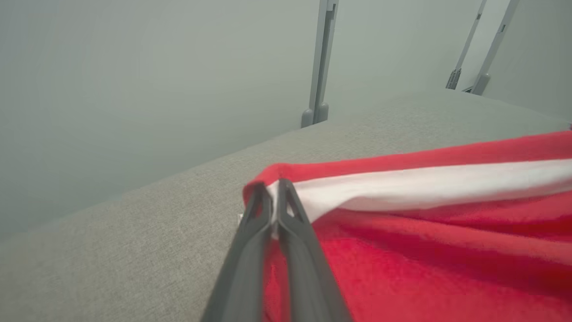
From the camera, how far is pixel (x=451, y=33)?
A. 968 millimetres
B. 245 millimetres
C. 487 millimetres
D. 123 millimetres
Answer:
A
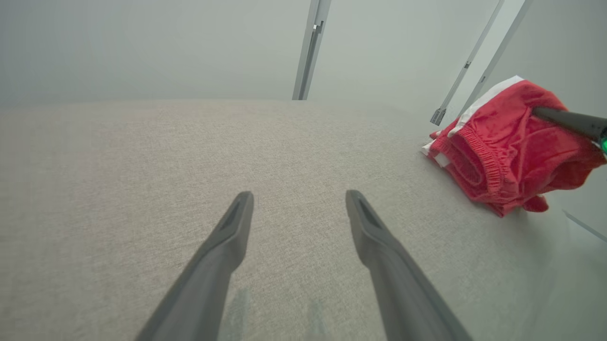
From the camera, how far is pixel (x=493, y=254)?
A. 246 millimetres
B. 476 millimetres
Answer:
A
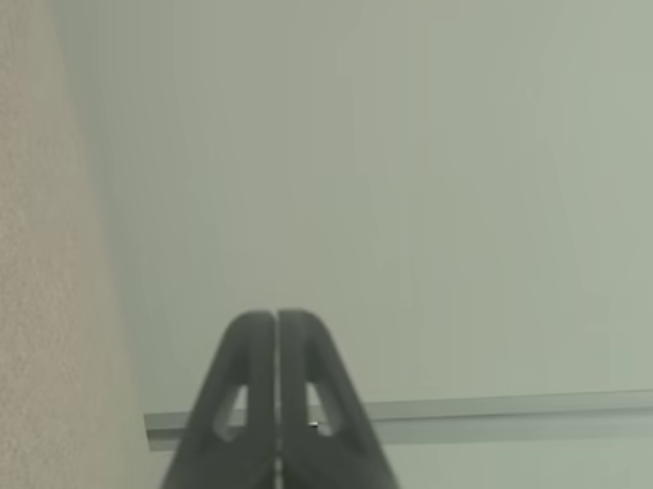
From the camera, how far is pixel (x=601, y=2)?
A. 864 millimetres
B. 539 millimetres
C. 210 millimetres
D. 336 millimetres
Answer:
B
